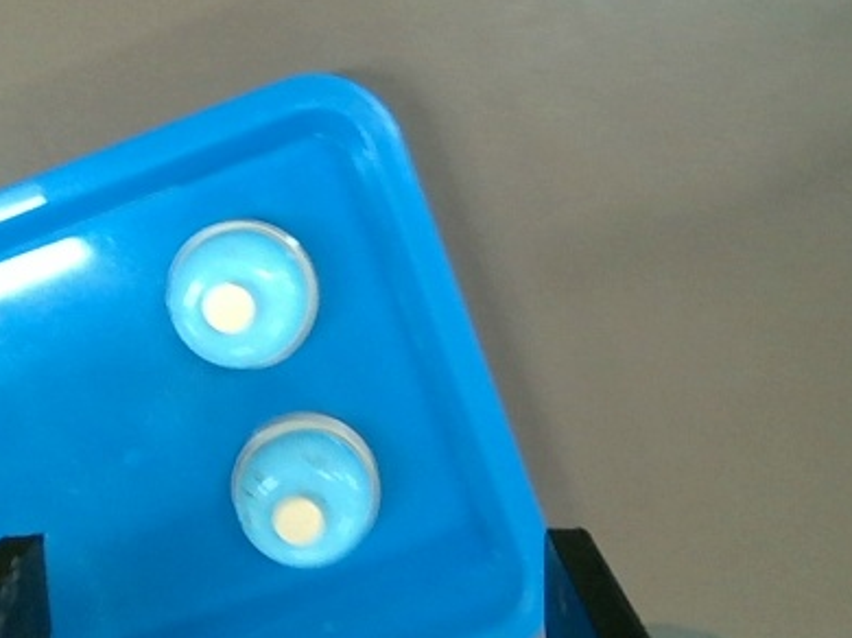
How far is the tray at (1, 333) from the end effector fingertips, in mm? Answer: 267 mm.
